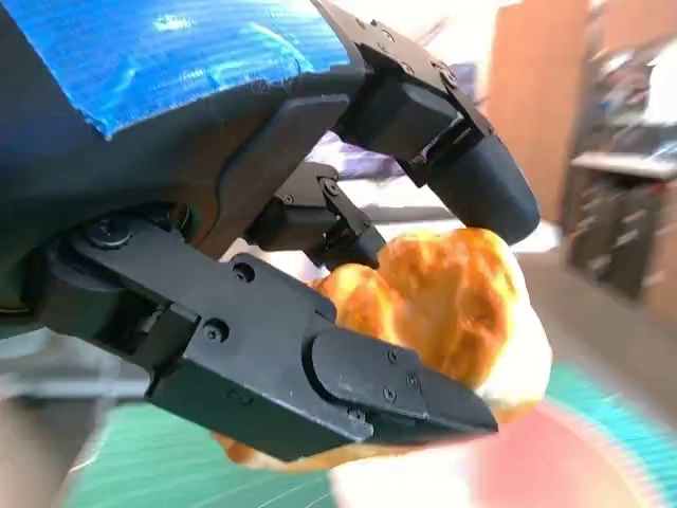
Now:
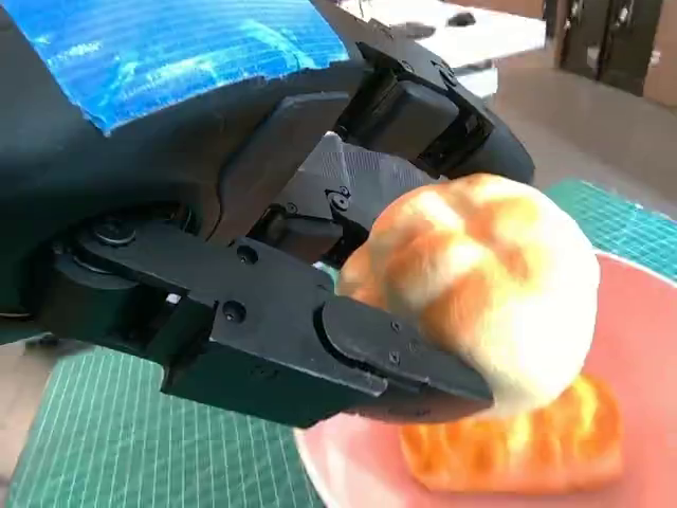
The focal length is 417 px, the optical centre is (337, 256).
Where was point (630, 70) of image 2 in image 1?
[633, 286]
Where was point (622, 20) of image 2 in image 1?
[626, 244]
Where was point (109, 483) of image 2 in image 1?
out of view
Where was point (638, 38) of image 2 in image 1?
[640, 262]
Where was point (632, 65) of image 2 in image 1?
[634, 282]
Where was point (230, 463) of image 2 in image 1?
out of view
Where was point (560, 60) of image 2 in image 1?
[571, 262]
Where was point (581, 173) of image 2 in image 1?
[581, 367]
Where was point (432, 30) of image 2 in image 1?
hidden
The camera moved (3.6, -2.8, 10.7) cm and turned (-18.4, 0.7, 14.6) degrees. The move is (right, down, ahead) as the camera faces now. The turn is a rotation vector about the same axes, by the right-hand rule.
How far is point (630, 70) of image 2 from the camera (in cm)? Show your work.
In image 1: (633, 286)
Lens distortion: small
With the camera's turn undone = (633, 286) rotated by (18.4, -0.7, -14.6) degrees = (623, 71)
Disparity in x = 623 − 630 = -7 px, too small to triangulate
Estimated depth ≈ 210.0 cm
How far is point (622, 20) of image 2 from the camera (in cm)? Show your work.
In image 1: (626, 244)
Lens distortion: small
With the camera's turn undone = (626, 244) rotated by (18.4, -0.7, -14.6) degrees = (614, 25)
Disparity in x = 614 − 622 = -8 px, too small to triangulate
Estimated depth ≈ 207.7 cm
